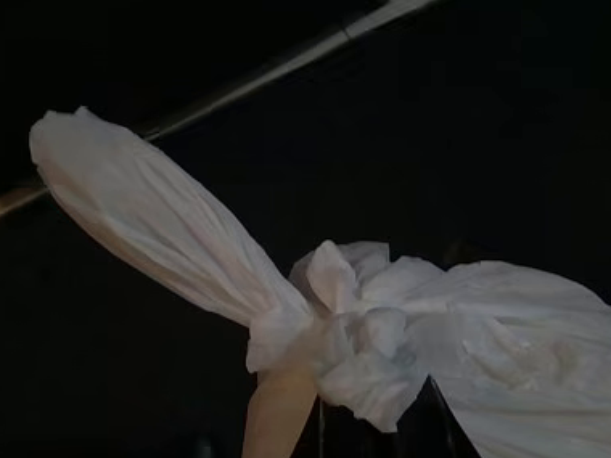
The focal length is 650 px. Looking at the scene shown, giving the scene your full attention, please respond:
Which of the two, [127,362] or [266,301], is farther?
[127,362]

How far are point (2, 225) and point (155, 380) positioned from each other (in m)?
0.210

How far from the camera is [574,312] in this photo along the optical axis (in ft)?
0.471

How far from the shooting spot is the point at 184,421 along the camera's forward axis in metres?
0.588

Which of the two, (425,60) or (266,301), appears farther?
(425,60)

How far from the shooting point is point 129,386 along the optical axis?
0.596 meters

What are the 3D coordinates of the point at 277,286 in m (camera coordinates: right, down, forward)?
(-0.005, 0.010, 0.107)

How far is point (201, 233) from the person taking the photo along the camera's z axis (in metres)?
0.105

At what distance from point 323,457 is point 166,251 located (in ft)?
0.143

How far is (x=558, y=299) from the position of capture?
0.146 meters

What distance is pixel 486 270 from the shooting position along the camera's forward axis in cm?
14.6

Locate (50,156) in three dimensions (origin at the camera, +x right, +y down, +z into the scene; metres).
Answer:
(-0.042, -0.012, 0.109)

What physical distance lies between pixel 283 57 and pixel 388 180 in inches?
6.60

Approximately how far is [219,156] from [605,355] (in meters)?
0.535

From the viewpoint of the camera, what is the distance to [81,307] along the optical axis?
61.1cm

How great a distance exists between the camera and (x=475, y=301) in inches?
5.37

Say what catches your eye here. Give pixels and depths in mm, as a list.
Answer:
- white plastic bag [569, 405]: 129 mm

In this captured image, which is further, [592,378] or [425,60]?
[425,60]
